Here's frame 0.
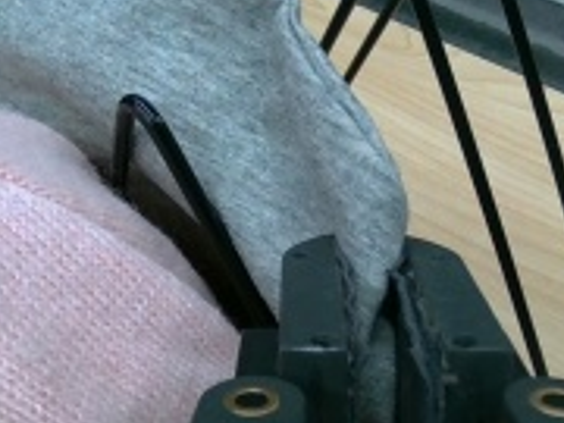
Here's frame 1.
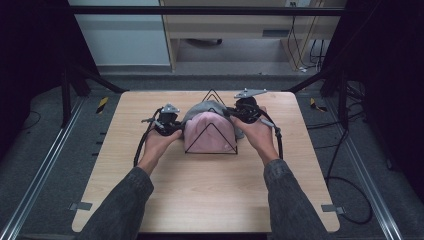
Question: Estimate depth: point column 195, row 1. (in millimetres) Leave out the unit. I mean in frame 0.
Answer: 105

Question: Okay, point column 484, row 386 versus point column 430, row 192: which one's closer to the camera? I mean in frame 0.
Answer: point column 484, row 386

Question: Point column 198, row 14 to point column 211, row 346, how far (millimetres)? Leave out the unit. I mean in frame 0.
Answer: 50

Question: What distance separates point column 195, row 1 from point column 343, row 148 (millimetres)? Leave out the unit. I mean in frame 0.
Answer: 34

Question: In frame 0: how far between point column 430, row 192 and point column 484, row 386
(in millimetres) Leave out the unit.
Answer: 270

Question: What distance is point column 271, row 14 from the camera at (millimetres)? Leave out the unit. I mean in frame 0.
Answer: 100

